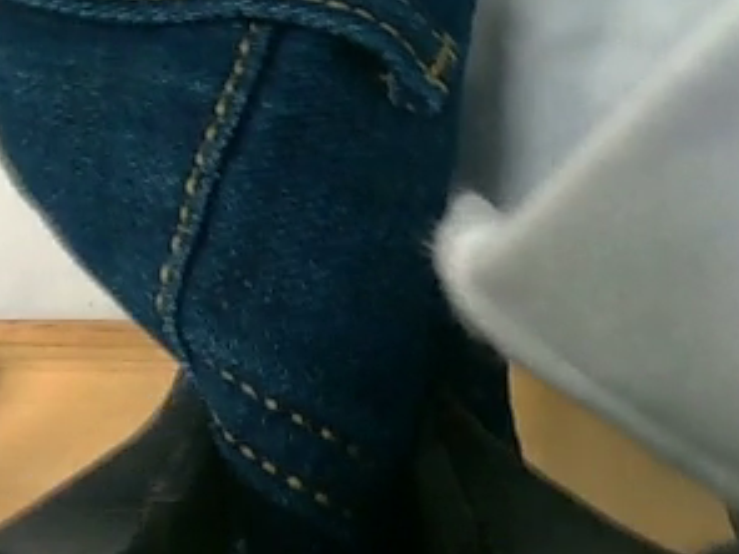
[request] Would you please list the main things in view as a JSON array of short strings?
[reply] ["blue denim garment with tan stitching", "pale grey fabric-like item", "light wooden surface", "white wall", "dark gripper fingers"]
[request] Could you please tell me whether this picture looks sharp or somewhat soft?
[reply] Somewhat soft and blurry
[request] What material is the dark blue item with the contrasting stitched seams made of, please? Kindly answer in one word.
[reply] Denim
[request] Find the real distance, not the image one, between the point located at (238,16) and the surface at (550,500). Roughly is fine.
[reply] 6 centimeters
